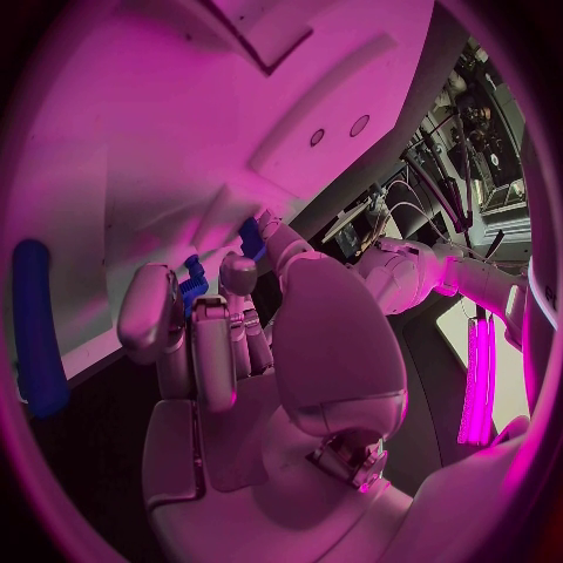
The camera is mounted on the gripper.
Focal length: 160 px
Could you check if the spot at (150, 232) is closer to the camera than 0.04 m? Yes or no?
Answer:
no
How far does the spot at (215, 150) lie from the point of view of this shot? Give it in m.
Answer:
0.062 m
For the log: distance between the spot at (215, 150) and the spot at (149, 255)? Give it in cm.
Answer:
6.6 cm
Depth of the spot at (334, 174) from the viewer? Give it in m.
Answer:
0.175 m
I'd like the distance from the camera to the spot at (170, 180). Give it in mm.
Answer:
56 mm
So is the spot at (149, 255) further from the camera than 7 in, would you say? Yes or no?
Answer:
no
